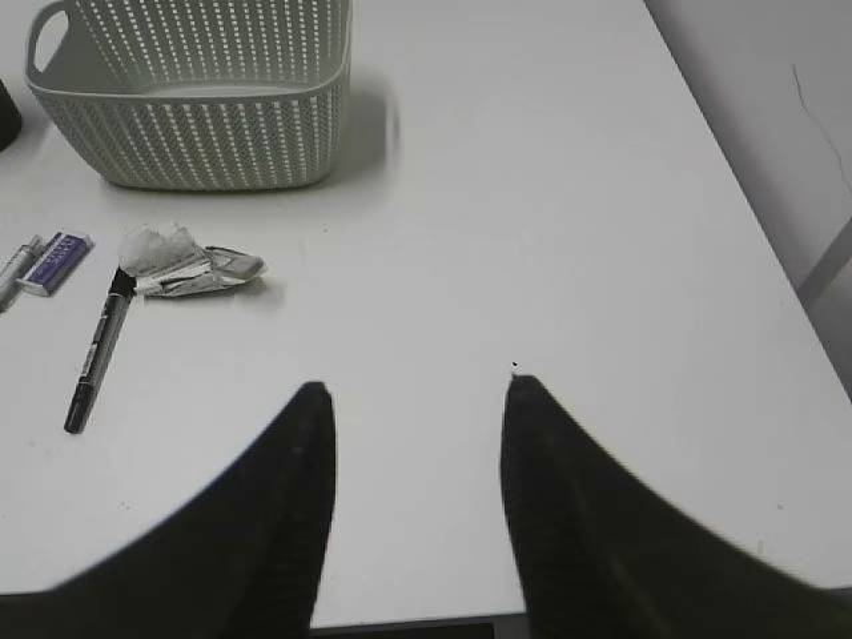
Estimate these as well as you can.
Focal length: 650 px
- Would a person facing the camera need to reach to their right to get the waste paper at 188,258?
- Yes.
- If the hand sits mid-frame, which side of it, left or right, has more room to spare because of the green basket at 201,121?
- Right.
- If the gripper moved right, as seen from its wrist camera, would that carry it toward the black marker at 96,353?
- No.
